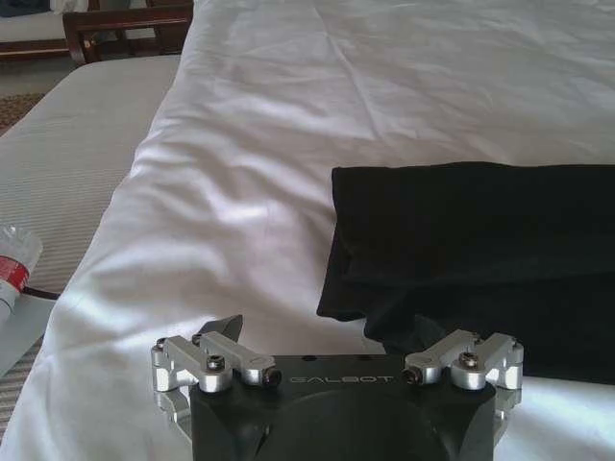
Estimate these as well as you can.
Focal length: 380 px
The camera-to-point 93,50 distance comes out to 137.4 cm.
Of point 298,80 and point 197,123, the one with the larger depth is point 298,80.
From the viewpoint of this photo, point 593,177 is 34.2 cm away.
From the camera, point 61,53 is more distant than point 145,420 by 232.2 cm.
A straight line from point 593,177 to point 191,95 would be 50.7 cm long.
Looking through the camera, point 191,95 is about 55.8 cm away.
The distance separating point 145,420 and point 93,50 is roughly 157.2 cm.
